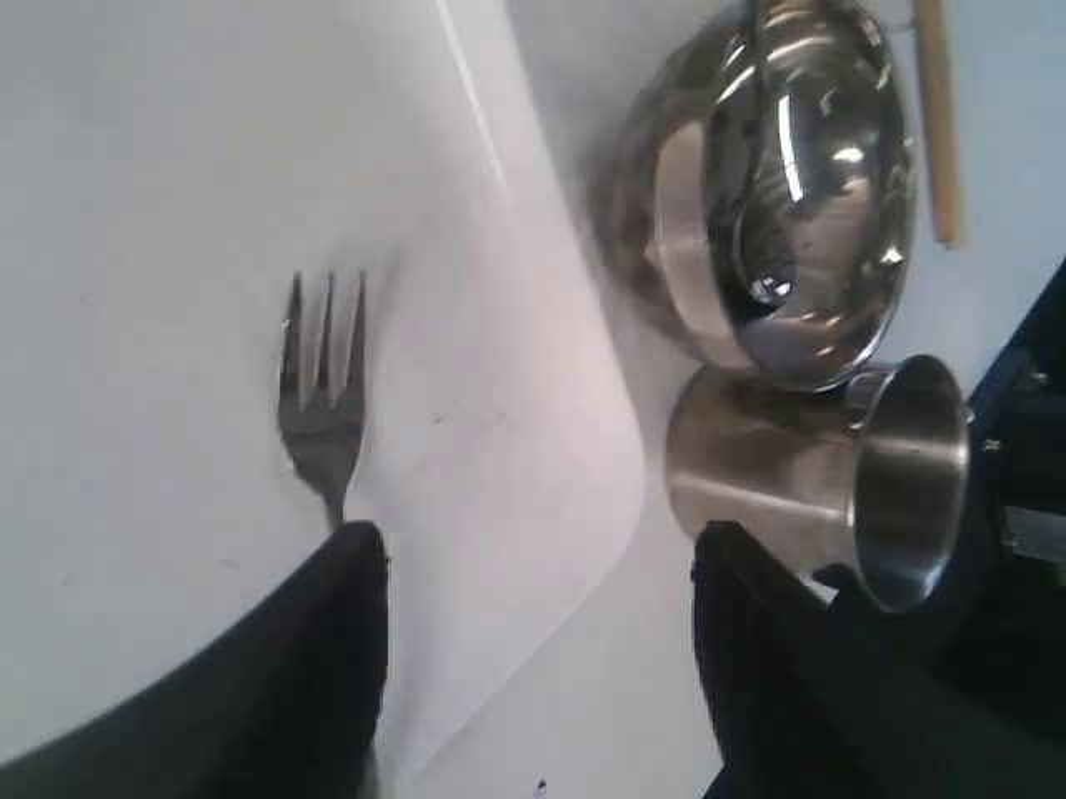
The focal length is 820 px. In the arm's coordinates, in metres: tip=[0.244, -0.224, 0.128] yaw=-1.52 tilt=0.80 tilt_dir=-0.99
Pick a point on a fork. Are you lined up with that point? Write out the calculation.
Fork: pixel (325, 401)
Spot straight below the gripper: (264, 501)
Error right in the image ~ 0.014 m
Error up in the image ~ 0.023 m
Image right, in the arm's axes = (cos(yaw), sin(yaw)) = (cos(-1.52), sin(-1.52)) = (0.051, -0.999)
Image up, in the arm's axes = (-sin(yaw), cos(yaw)) = (0.999, 0.051)
Move = error right * image right + error up * image up = 0.014 * (0.051, -0.999) + 0.023 * (0.999, 0.051) = (0.024, -0.013) m
New position = tip + move = (0.244, -0.224) + (0.024, -0.013) = (0.268, -0.237) m
Length of the move = sqrt(0.024**2 + (-0.013)**2) = 0.027 m
Lined up (within 0.02 m)? 0.027 >= 0.02, so no
